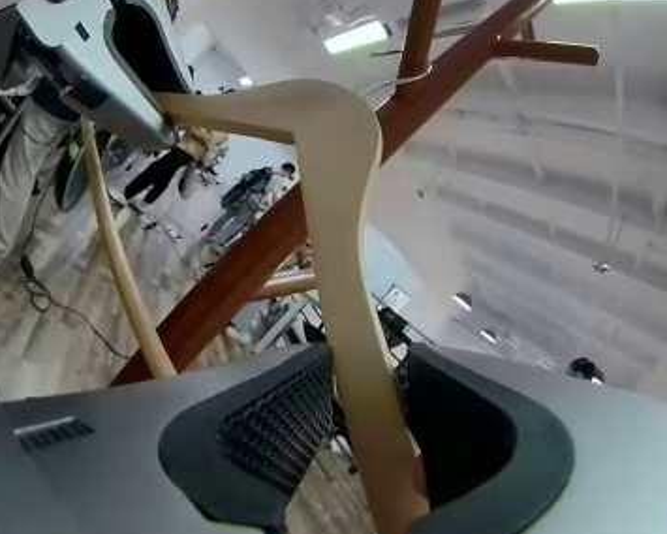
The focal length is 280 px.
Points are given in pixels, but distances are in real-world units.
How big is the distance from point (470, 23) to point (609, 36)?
1048 mm

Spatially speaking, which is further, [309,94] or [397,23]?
[397,23]

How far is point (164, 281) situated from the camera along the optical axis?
2.347m

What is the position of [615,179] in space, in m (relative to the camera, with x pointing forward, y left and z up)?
(1.912, -2.802, 0.728)

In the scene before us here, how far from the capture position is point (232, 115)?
12.9cm

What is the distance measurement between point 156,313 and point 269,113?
89.07 inches

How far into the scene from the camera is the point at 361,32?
6.380 ft

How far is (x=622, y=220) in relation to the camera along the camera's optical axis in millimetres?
2204

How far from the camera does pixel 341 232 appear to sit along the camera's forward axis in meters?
0.113

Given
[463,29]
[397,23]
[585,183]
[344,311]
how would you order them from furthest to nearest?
[585,183], [397,23], [463,29], [344,311]

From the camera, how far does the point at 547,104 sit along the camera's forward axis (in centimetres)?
179.6

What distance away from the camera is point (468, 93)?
2392 millimetres

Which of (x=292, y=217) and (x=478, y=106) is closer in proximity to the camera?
(x=292, y=217)

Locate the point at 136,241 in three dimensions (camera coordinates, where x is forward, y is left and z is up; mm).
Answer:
(2398, 1798, 157)

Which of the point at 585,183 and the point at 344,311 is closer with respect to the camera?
the point at 344,311

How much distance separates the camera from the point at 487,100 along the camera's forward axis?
90.04 inches

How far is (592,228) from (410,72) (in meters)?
4.074

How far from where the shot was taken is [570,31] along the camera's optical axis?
1.115m

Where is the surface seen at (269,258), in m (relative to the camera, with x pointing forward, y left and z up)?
(0.163, 0.036, 0.004)

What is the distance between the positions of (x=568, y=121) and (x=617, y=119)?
0.467 m

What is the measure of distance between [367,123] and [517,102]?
2955 millimetres

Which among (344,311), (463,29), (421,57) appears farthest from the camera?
(463,29)

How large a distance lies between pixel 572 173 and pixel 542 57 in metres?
3.395
